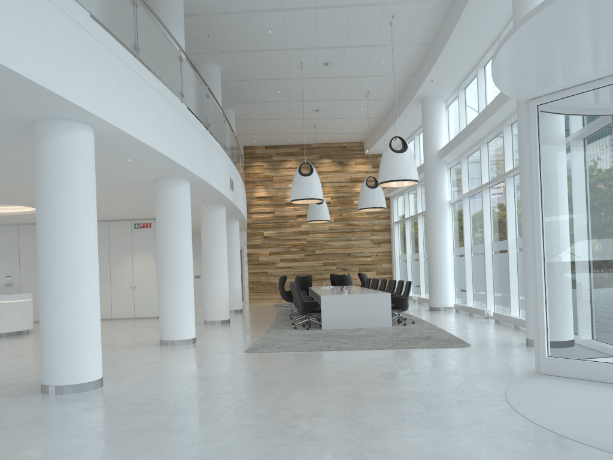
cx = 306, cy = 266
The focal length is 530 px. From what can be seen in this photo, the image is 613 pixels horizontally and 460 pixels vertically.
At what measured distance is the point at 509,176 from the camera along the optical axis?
11.3 m

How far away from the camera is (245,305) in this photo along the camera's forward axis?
2157 cm

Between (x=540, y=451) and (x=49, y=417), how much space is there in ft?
13.9

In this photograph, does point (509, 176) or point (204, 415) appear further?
point (509, 176)

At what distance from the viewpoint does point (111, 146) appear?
7.34 meters

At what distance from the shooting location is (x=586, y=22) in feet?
13.6

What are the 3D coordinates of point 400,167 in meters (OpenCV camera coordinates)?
(1.97, -2.09, 11.15)

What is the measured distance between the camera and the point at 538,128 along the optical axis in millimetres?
6013

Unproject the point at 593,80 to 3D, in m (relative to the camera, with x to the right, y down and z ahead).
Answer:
(2.96, -1.92, 5.48)

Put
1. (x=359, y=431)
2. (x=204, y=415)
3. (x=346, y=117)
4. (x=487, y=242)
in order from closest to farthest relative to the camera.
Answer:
1. (x=359, y=431)
2. (x=204, y=415)
3. (x=487, y=242)
4. (x=346, y=117)

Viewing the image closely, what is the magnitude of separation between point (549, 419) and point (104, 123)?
5584mm

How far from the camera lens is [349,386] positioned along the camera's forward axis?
5781 mm

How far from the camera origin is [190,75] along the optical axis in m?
9.70

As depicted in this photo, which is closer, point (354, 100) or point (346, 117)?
point (354, 100)

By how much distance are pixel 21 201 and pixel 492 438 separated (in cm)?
1162

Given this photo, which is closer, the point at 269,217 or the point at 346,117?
the point at 346,117

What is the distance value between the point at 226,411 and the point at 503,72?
4.18 meters

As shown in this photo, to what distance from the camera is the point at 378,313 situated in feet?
37.1

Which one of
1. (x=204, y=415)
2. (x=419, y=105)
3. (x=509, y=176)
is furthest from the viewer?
(x=419, y=105)

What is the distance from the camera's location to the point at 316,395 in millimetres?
5448

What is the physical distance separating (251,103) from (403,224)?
8069 mm

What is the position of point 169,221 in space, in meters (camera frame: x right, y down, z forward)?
(-2.51, -0.83, 9.75)

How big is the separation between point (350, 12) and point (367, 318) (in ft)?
21.3
